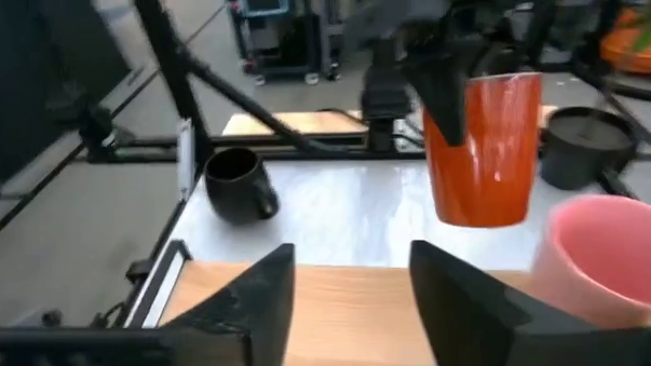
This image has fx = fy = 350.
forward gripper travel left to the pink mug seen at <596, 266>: 124 mm
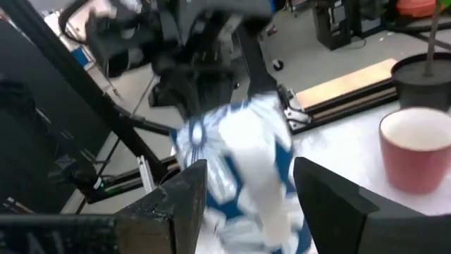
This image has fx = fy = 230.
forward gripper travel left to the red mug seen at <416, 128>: 219 mm
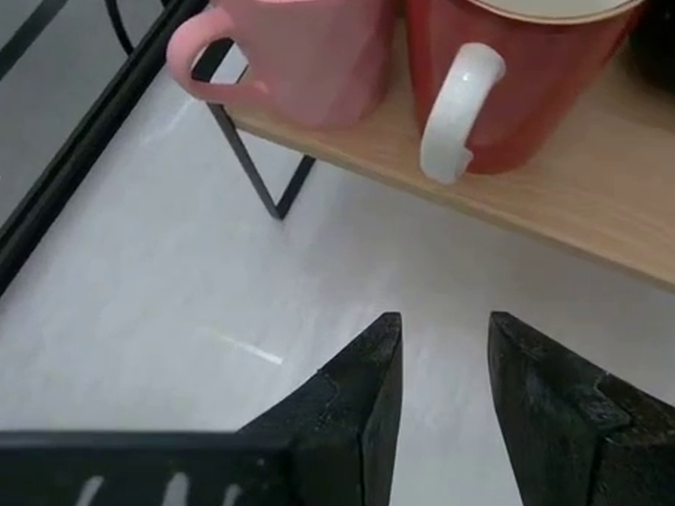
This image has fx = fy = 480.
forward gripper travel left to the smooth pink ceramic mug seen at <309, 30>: 112 mm
